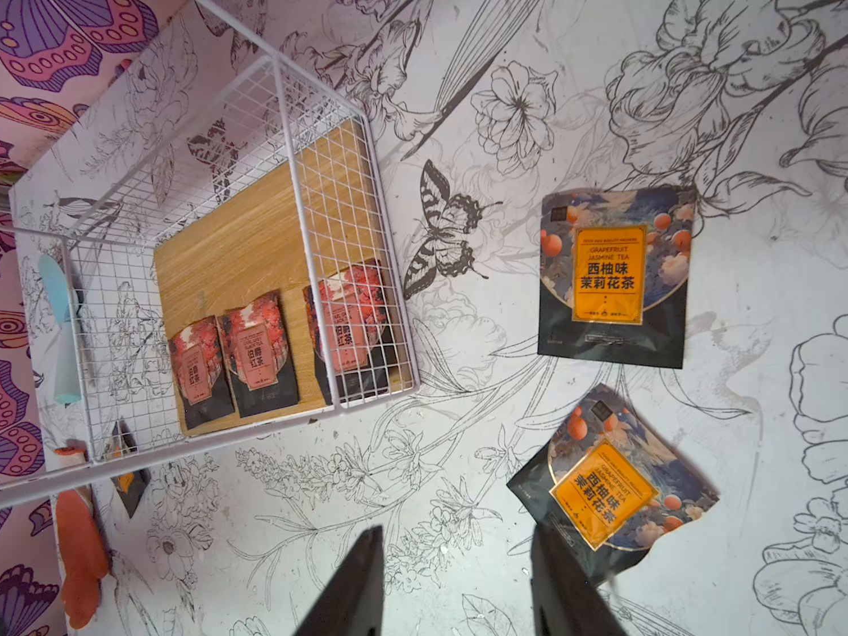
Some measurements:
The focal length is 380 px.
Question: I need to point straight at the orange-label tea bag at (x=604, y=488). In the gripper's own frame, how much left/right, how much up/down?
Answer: Right: 8.3 cm and down: 8.3 cm.

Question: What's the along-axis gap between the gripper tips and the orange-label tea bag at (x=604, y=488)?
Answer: 9.7 cm.

